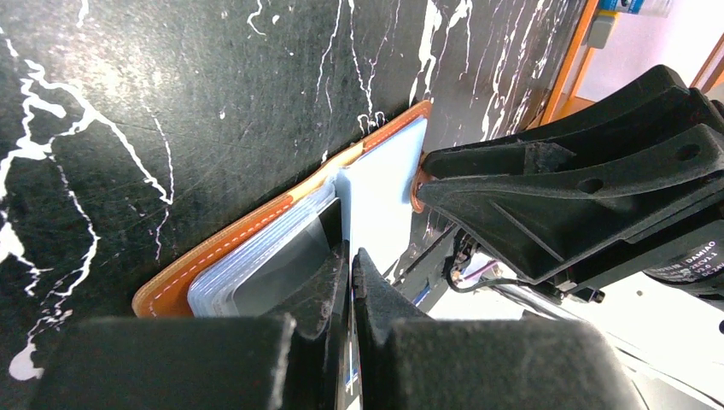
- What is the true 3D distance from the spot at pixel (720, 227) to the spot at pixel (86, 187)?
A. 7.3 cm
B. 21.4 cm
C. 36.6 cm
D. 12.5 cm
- B. 21.4 cm
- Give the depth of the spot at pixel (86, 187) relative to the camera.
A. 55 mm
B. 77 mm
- B. 77 mm
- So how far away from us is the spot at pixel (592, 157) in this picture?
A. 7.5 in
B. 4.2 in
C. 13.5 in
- A. 7.5 in
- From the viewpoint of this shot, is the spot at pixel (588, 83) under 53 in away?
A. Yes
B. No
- A. Yes
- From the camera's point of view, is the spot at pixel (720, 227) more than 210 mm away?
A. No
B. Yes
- A. No
